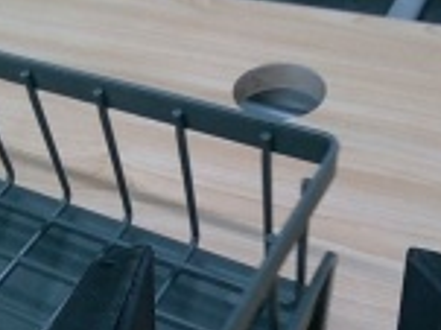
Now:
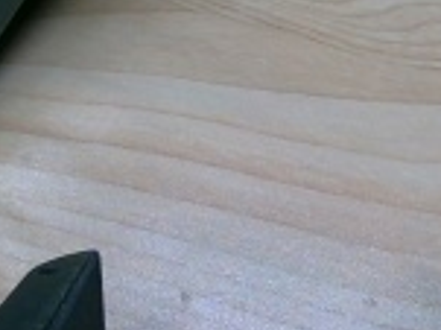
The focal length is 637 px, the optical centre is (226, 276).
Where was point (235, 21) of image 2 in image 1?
out of view
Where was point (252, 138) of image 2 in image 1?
out of view
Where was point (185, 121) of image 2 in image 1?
out of view
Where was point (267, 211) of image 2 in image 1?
out of view
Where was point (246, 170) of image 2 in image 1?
out of view
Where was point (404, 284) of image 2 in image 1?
out of view
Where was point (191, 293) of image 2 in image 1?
out of view
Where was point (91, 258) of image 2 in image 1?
on the gripper
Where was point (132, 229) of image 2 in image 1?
out of view
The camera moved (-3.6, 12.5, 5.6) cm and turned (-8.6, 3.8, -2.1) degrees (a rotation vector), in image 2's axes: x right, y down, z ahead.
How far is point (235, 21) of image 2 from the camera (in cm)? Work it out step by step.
In image 1: out of view, so can't triangulate
Depth ≈ 14.9 cm
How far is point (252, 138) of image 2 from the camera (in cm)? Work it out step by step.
In image 1: out of view, so can't triangulate
Depth ≈ 13.2 cm
